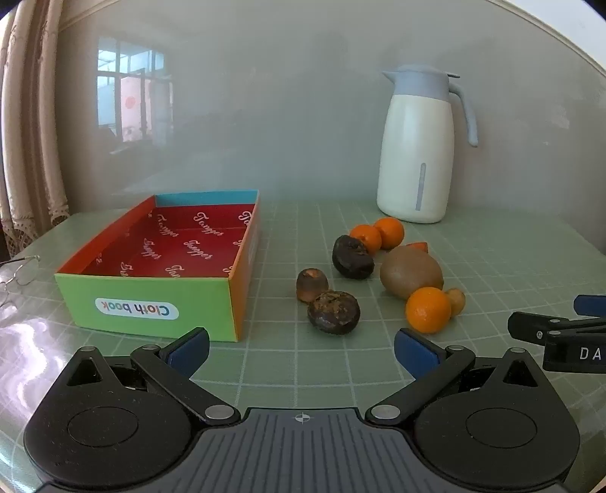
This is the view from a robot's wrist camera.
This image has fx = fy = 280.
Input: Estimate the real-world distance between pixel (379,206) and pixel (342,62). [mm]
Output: It comes to 285 millimetres.
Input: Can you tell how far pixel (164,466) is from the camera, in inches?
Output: About 1.5 inches from the camera.
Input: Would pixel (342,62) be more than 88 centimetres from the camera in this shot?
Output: No.
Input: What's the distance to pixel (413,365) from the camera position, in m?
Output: Roughly 0.108 metres from the viewpoint.
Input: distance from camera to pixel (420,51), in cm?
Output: The depth is 40.7 centimetres.
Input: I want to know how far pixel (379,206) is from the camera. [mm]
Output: It's roughly 482 millimetres from the lens.
